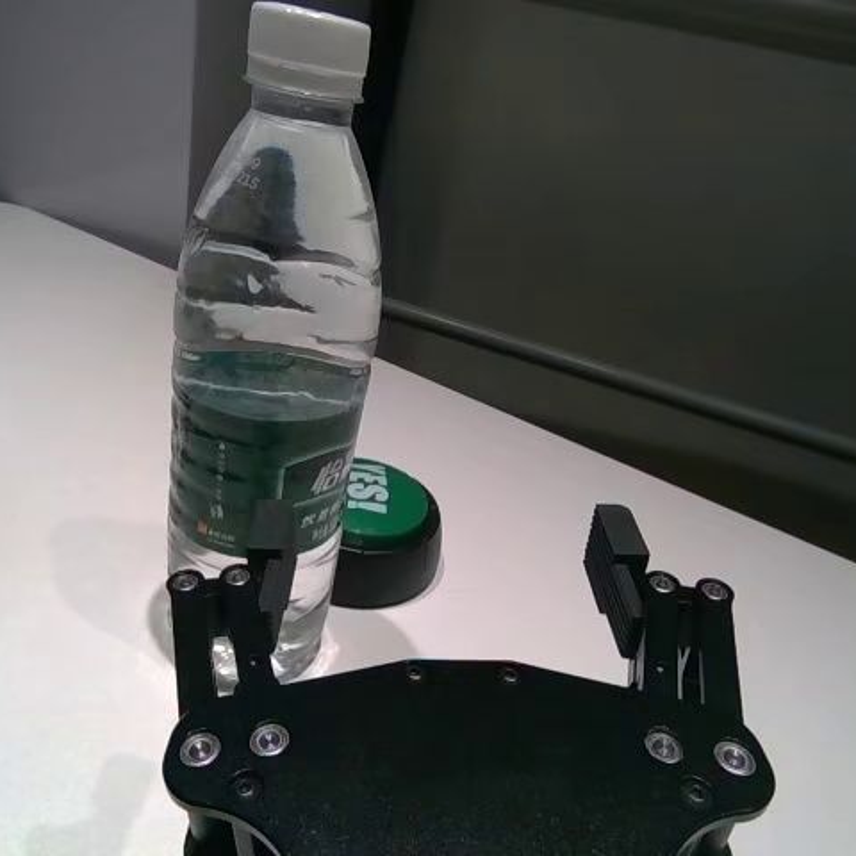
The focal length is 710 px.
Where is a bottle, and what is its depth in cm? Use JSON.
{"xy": [279, 266], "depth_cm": 16.9}
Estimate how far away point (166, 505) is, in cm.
32.3
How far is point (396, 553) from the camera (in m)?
0.277
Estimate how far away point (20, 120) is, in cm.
70.6
